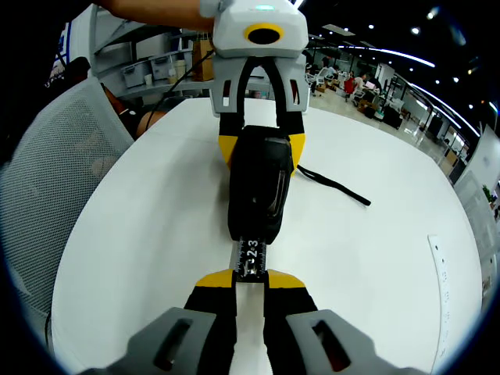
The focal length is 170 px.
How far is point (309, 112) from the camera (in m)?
0.414
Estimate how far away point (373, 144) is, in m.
0.349
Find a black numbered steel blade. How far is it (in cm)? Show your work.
Position in the image: (251, 266)
Edge pixels: (237, 259), (265, 260)
Size in pixels = √((265 − 237)² + (260 − 259)²) = 28 px
Actual size ≈ 2.1 cm
Depth = focal length × actual size / size in pixels = 170 × 2.1 / 28 = 12.8 cm
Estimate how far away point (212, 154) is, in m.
0.242
